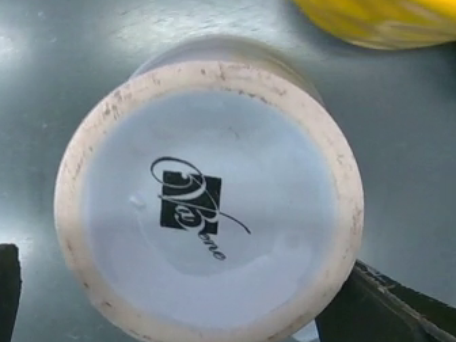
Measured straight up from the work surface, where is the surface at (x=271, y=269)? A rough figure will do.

4 in

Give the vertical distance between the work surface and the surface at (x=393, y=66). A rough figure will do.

0 in

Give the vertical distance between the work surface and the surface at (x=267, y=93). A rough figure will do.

4 in

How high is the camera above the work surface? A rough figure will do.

8 in

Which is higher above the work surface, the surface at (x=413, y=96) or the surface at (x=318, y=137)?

the surface at (x=318, y=137)

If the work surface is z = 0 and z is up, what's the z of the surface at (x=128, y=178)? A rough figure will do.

4 in

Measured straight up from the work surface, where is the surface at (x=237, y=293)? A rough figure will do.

4 in

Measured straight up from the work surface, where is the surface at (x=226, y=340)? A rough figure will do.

4 in

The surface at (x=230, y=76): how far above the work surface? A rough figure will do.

4 in

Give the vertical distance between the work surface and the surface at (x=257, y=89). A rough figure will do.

4 in

